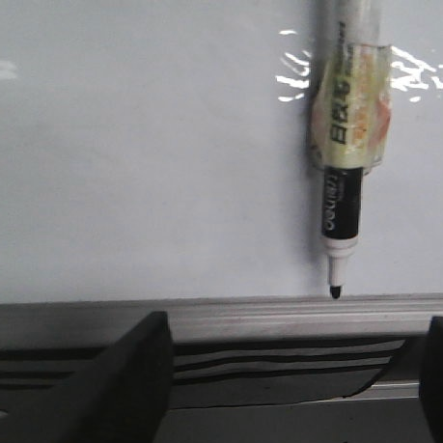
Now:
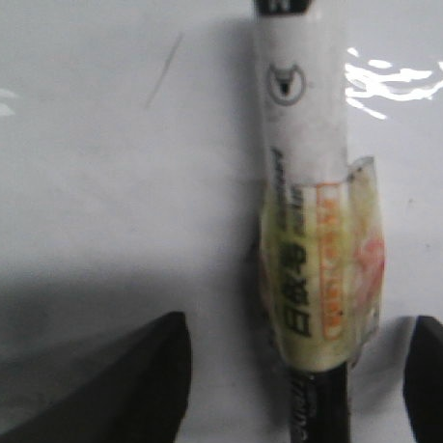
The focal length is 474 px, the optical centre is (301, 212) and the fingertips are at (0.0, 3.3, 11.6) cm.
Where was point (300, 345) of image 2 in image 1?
[338, 150]
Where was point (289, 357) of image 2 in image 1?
[329, 160]
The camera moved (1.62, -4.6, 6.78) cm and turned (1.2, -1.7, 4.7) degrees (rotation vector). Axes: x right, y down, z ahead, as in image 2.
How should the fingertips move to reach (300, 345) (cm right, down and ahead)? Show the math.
In image 1: (338, 150)
Lens distortion: small
Without the rotation = (338, 150) rotated by (-1.2, 1.7, -4.7) degrees = (347, 157)
Disparity in y = 157 - 345 = -188 px
Pixels from centre = 157 - 212 = -55 px
Depth = (focal length * move down - pixels from centre * move ahead) / disparity = (474 * (-4.6) - (-55) * 6.78) / (-188) = (-2180.4 - (-372.9)) / (-188) = -1807.5 / (-188) = 9.6 cm
Right of the camera = (x - centre x) * depth / focal length = (300 - 301) * 9.6 / 474 = 0.0 cm
Down from the camera = (y - centre y) * depth / focal length = (345 - 212) * 9.6 / 474 = 2.7 cm
From the fingertips = (right, down, depth) - fingertips = (0.0, 2.7, 9.6) - (0.0, 3.3, 11.6) = (0.0, -0.6, -2.0) cm
Is that point where the fingertips would close? maybe
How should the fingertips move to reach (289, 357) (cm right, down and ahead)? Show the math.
In image 1: (329, 160)
Lens distortion: small
Without the rotation = (329, 160) rotated by (-1.2, 1.7, -4.7) degrees = (339, 167)
Disparity in y = 167 - 357 = -190 px
Pixels from centre = 167 - 212 = -45 px
Depth = (focal length * move down - pixels from centre * move ahead) / disparity = (474 * (-4.6) - (-45) * 6.78) / (-190) = (-2180.4 - (-305.1)) / (-190) = -1875.3 / (-190) = 9.9 cm
Right of the camera = (x - centre x) * depth / focal length = (289 - 301) * 9.9 / 474 = -0.3 cm
Down from the camera = (y - centre y) * depth / focal length = (357 - 212) * 9.9 / 474 = 3.0 cm
From the fingertips = (right, down, depth) - fingertips = (-0.3, 3.0, 9.9) - (0.0, 3.3, 11.6) = (-0.3, -0.3, -1.7) cm
Is that point where the fingertips would close? yes
